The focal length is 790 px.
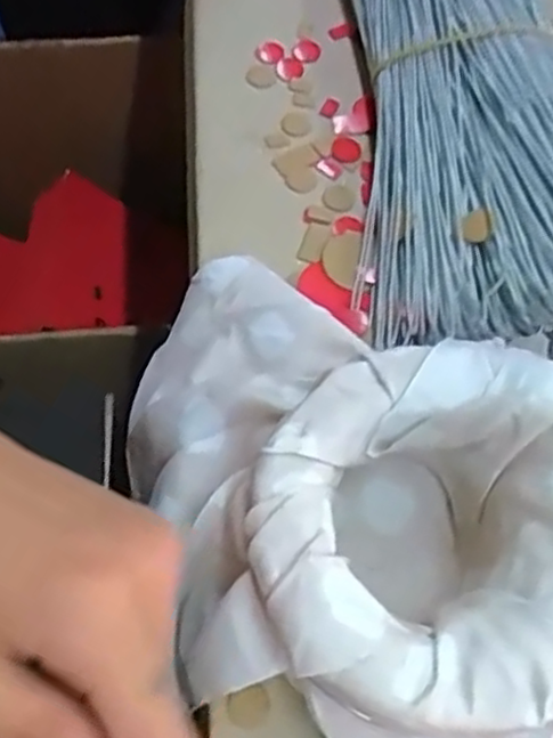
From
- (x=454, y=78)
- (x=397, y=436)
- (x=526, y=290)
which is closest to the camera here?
(x=397, y=436)

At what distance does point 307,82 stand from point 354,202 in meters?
0.071

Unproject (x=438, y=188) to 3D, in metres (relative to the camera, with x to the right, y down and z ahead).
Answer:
(0.063, -0.070, 0.325)

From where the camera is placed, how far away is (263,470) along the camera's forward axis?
232mm

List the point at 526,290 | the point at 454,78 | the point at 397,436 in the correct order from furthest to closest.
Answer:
the point at 454,78, the point at 526,290, the point at 397,436

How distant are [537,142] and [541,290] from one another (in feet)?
0.228

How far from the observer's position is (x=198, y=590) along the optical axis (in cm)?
25.8

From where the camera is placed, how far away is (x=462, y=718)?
202 millimetres

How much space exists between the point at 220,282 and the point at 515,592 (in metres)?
0.163

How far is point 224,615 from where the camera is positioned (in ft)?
0.793

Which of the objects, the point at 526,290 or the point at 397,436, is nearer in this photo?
the point at 397,436

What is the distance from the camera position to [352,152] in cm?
36.6

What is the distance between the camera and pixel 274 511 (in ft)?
0.731

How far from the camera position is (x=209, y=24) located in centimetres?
40.1

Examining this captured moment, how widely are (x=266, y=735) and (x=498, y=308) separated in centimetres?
17.1

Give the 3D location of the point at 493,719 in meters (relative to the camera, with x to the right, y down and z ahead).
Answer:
(0.056, 0.091, 0.204)

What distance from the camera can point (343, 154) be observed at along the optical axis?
36.5 cm

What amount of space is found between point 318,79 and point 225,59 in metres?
0.047

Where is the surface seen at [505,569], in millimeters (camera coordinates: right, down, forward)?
(66, 59, 231)

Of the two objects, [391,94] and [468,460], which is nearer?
[468,460]

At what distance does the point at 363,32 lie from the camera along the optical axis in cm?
39.5

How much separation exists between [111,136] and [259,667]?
78.8 cm
